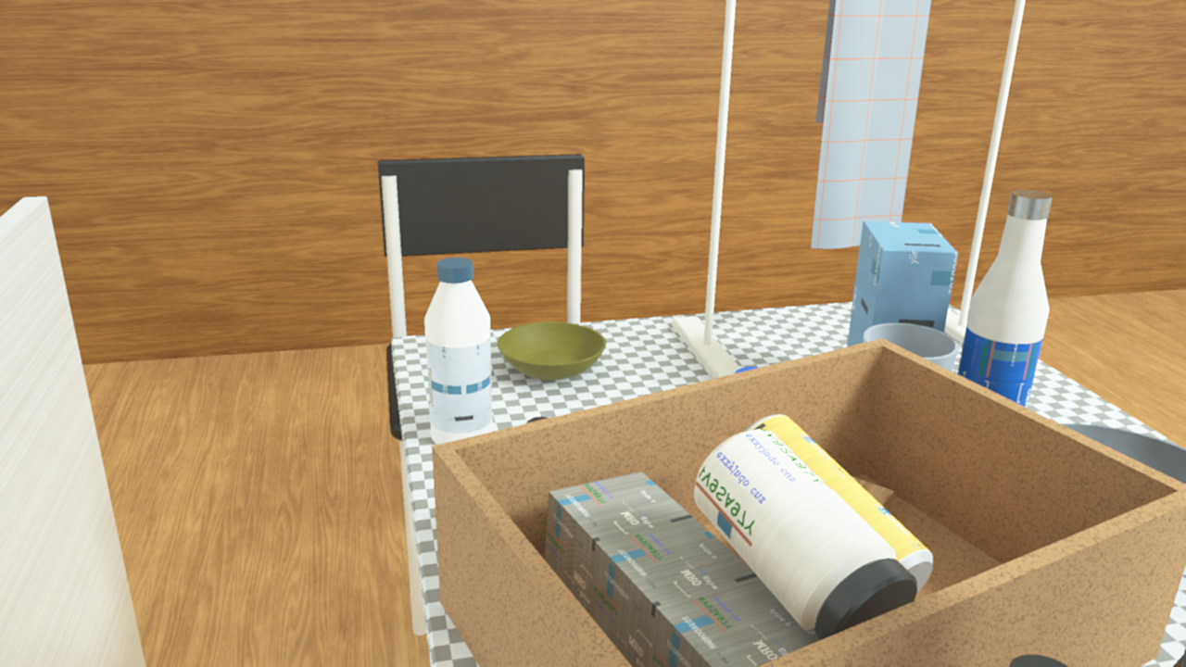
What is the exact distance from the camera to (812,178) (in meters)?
3.270

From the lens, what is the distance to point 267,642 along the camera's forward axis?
6.015 ft

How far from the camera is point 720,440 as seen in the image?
0.697 m

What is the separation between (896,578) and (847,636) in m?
0.043

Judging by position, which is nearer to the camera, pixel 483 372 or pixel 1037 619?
pixel 1037 619

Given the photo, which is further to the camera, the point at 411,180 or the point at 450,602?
the point at 411,180

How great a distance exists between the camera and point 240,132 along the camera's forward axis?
9.238 ft

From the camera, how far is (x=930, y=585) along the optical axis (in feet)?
2.154

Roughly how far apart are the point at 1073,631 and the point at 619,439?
0.292 m

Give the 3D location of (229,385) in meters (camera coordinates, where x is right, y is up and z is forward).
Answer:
(-1.096, -0.158, 2.859)

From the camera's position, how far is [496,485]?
0.611m

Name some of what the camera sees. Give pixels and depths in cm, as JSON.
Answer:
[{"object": "jar", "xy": [800, 535], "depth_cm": 47.8}, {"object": "bottle", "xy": [458, 356], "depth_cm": 79.2}]

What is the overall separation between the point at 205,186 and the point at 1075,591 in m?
2.801

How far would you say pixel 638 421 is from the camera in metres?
0.651

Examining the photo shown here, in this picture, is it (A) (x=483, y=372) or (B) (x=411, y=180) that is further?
(B) (x=411, y=180)

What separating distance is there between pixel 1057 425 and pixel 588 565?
325mm

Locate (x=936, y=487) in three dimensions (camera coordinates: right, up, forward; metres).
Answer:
(0.262, -0.118, 0.724)

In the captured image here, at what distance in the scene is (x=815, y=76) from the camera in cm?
313.2
